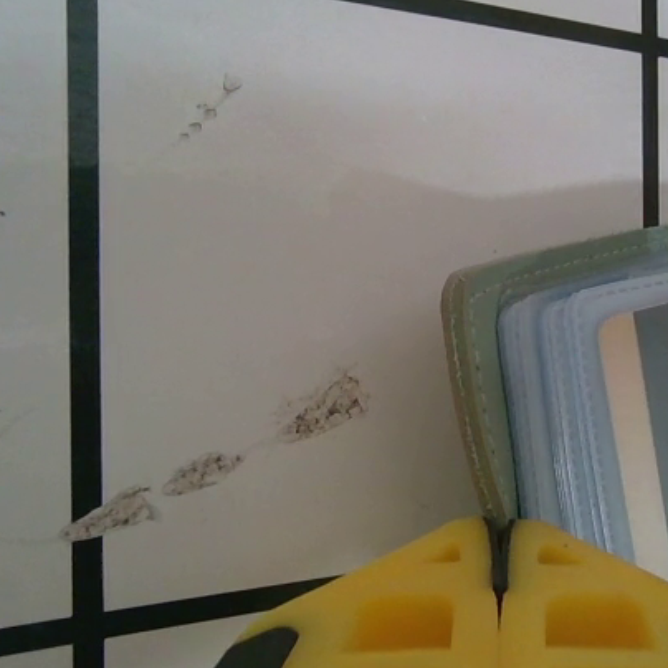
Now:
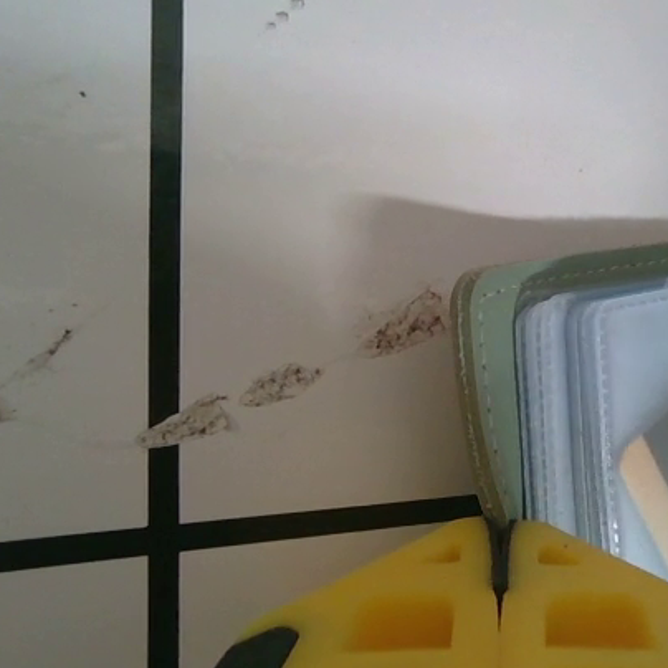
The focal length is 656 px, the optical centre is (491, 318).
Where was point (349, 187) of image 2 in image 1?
[265, 282]
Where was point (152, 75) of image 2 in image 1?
[70, 190]
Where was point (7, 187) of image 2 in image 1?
out of view
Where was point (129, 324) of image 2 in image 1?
[52, 425]
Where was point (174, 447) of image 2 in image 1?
[97, 539]
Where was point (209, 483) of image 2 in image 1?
[132, 571]
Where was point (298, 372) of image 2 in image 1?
[219, 460]
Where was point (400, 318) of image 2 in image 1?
[319, 403]
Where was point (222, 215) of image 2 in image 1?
[141, 317]
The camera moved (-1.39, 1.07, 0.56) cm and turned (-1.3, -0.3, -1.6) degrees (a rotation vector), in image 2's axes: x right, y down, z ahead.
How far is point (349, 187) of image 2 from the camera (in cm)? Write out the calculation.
In image 1: (265, 282)
Lens distortion: small
Without the rotation = (265, 282) rotated by (1.3, 0.3, 1.6) degrees = (270, 261)
Parallax in x = 270 − 349 = -79 px
Pixels from centre = 270 − 491 = -221 px
Depth = (focal length × move right − pixels from centre × move ahead) ÷ parallax = (656 × (-1.39) − (-221) × 0.56) ÷ (-79) = (-911.84 − (-123.76)) ÷ (-79) = -788.08 ÷ (-79) = 10.0 cm
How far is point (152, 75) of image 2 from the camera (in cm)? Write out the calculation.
In image 1: (70, 190)
Lens distortion: small
Without the rotation = (70, 190) rotated by (1.3, 0.3, 1.6) degrees = (77, 163)
Parallax in y = 163 − 75 = 88 px
Pixels from centre = 163 − 318 = -155 px
Depth = (focal length × move down − pixels from centre × move ahead) ÷ parallax = (656 × 1.07 − (-155) × 0.56) ÷ 88 = (701.92 − (-86.8)) ÷ 88 = 788.72 ÷ 88 = 9.0 cm
